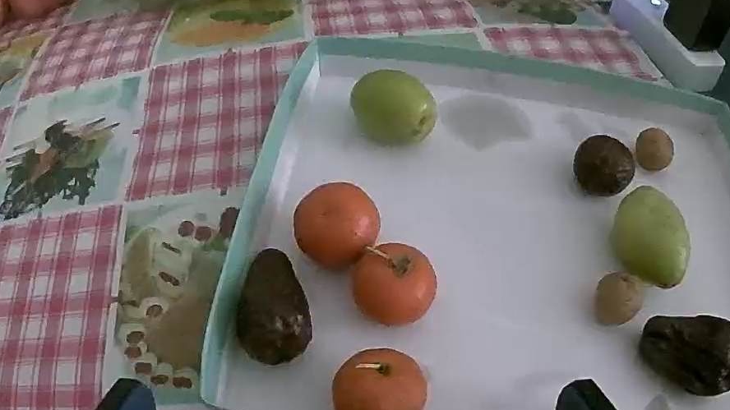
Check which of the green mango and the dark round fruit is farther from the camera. The dark round fruit.
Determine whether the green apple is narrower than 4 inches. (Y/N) Y.
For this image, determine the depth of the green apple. 10.2 inches.
